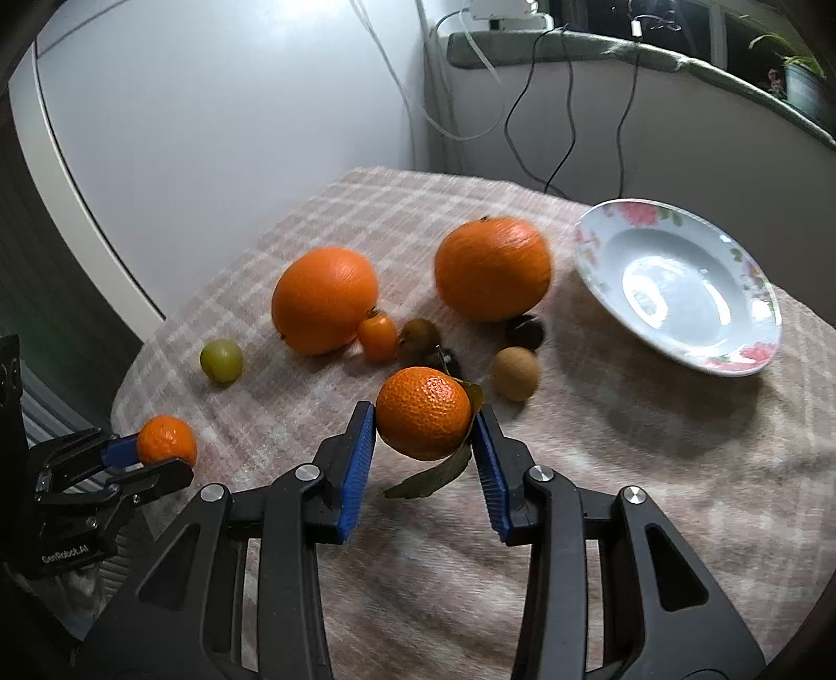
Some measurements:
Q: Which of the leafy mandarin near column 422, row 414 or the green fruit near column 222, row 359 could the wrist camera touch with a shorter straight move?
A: The leafy mandarin.
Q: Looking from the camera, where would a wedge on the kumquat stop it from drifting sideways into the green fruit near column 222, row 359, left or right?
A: Left.
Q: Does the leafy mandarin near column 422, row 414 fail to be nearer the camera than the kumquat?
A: No.
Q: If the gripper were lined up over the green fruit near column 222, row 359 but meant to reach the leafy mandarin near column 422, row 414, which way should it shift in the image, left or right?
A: Right.
